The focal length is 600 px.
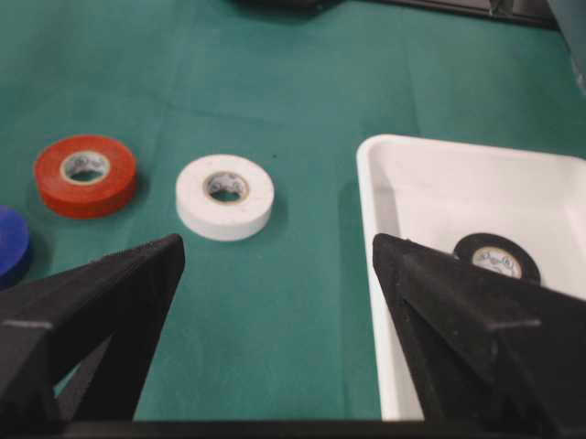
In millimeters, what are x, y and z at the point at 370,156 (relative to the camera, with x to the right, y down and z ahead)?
(62, -55, 468)

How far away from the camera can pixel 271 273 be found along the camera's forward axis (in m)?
0.412

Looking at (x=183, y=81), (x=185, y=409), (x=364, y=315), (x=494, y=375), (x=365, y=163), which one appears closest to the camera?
(x=494, y=375)

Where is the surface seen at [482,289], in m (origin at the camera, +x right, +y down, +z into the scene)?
(0.033, 0.011, 0.104)

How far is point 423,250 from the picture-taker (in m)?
0.132

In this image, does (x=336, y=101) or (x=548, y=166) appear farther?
(x=336, y=101)

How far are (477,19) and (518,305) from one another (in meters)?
0.689

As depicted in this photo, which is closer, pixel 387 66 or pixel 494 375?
pixel 494 375

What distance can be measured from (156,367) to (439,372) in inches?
10.37

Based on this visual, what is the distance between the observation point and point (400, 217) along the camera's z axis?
0.473 m

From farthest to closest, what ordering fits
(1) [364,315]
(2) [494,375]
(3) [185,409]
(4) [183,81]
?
1. (4) [183,81]
2. (1) [364,315]
3. (3) [185,409]
4. (2) [494,375]

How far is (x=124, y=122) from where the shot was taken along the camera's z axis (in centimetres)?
49.4

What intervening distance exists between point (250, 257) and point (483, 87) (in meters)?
0.339

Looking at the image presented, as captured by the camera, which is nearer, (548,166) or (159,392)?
(159,392)

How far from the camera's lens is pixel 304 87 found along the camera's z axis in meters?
0.563

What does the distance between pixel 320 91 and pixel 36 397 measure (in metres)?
0.508

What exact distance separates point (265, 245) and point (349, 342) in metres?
0.094

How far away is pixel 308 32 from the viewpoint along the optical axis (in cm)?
62.9

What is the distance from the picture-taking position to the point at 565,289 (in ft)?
1.467

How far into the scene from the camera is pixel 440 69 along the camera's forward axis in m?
0.620

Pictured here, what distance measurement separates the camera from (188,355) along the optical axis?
36.2 cm

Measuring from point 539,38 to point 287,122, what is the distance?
1.188 ft

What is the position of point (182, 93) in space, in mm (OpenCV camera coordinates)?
(-96, -119, 529)
